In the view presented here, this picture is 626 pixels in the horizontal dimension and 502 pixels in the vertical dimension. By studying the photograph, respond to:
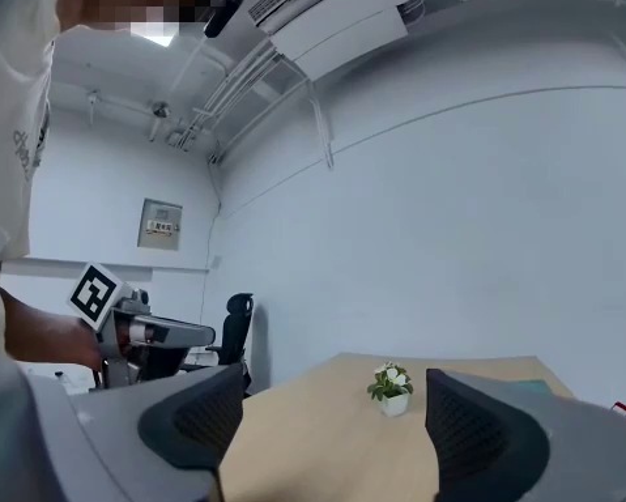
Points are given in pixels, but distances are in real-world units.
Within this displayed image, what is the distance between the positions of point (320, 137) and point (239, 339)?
1659mm

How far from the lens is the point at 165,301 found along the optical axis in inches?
71.47

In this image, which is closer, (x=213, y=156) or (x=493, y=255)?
(x=493, y=255)

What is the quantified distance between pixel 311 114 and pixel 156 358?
6.443ft

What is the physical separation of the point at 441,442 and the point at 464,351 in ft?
3.233

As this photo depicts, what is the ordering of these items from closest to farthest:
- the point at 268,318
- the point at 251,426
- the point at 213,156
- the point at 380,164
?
the point at 251,426
the point at 380,164
the point at 268,318
the point at 213,156

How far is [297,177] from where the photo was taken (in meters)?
1.583

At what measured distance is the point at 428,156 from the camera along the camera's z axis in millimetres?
953

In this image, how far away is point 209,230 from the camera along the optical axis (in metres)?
2.311

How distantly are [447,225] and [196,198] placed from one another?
2.559 meters

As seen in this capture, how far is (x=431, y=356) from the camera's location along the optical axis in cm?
77.8

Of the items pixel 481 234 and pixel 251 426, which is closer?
pixel 251 426

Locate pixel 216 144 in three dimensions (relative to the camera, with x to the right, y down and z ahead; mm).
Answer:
(-1210, -1345, 2267)

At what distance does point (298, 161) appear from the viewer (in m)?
1.610

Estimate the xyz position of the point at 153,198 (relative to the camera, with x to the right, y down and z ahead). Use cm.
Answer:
(-174.2, -61.6, 187.4)

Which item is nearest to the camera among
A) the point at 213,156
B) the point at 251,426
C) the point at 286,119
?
the point at 251,426

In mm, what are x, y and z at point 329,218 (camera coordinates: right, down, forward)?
(111, -214, 1313)

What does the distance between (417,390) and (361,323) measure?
56.1 centimetres

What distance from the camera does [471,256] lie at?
75.6 centimetres

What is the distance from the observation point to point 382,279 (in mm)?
1025

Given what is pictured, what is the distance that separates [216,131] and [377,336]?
2.695 meters

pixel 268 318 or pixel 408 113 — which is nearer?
pixel 408 113

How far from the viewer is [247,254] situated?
187.5cm
